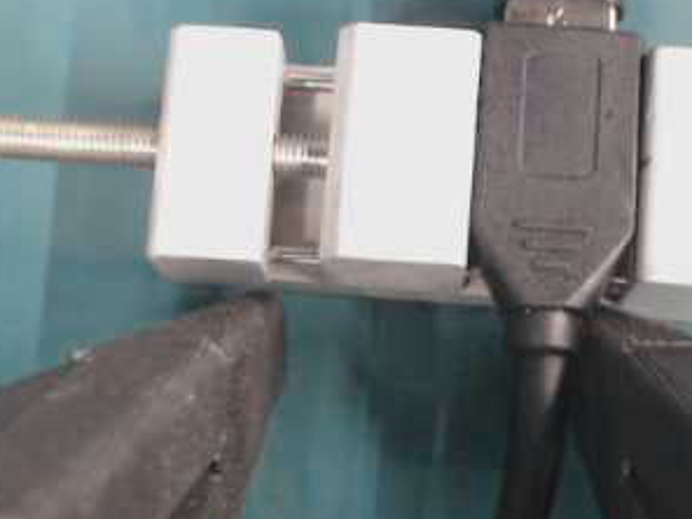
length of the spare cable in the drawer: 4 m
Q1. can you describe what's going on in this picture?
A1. a black cable connector is held between white blocks that look like a small vise, with a threaded metal rod sticking out to the left. two dark gripper fingers reach in from the bottom corners. everything sits over a teal surface.

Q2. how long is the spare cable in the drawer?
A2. the spare cable in the drawer is 4 m long.

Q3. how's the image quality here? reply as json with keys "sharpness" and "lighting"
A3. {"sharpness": "a bit soft and blurry", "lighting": "bright, with the white parts nearly washed out"}

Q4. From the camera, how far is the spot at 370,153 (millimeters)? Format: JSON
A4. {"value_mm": 141}

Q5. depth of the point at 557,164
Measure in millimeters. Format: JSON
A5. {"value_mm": 140}

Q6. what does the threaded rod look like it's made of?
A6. shiny metal

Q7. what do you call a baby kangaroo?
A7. a joey

